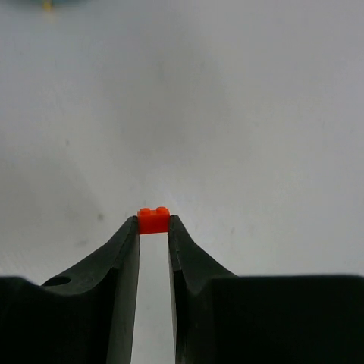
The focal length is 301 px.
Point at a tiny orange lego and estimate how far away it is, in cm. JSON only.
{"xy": [153, 220], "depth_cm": 14.2}
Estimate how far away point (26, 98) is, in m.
0.246
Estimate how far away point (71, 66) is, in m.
0.255
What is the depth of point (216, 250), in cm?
28.3
